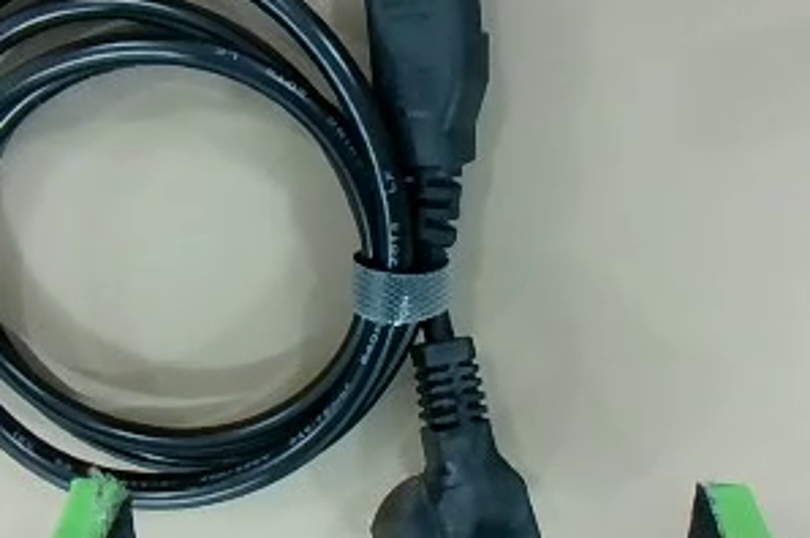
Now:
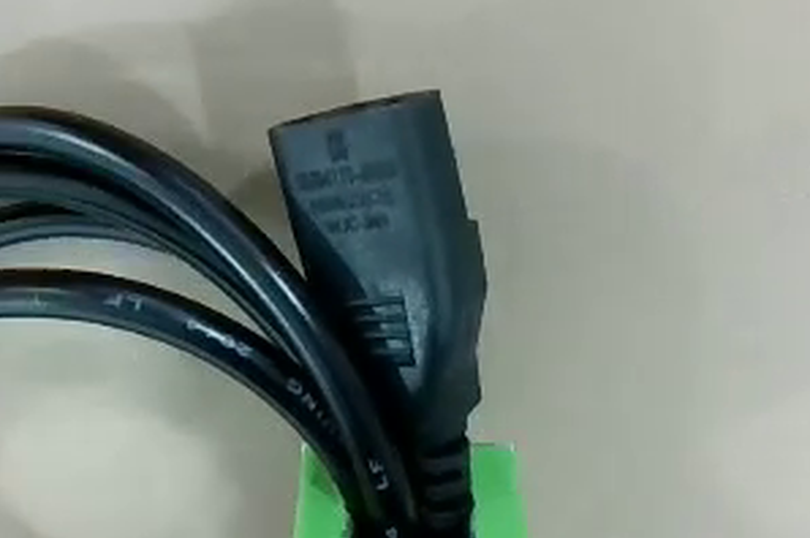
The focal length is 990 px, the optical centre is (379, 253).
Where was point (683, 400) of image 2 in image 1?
[627, 197]
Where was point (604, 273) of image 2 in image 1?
[562, 90]
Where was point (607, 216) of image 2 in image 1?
[563, 46]
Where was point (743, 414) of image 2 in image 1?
[675, 211]
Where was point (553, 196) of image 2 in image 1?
[522, 31]
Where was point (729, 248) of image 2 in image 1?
[656, 74]
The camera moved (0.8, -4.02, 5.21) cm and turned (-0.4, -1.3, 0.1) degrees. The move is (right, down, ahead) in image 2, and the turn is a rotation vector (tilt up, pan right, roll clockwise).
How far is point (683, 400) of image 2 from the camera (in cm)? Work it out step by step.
Same point in image 1: (627, 197)
Lens distortion: too large to triangulate
Estimated depth ≈ 16.7 cm
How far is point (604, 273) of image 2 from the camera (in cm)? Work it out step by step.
Same point in image 1: (562, 90)
Lens distortion: small
With the camera's turn undone = (562, 90) rotated by (0.4, 1.3, -0.1) degrees = (585, 82)
Parallax in y = 82 − 273 = -191 px
Pixels from centre = 82 − 253 = -171 px
Depth = (focal length × move down − pixels from centre × move ahead) / parallax = (990 × (-4.02) − (-171) × 5.21) / (-191) = (-3979.8 − (-890.91)) / (-191) = -3088.89 / (-191) = 16.2 cm
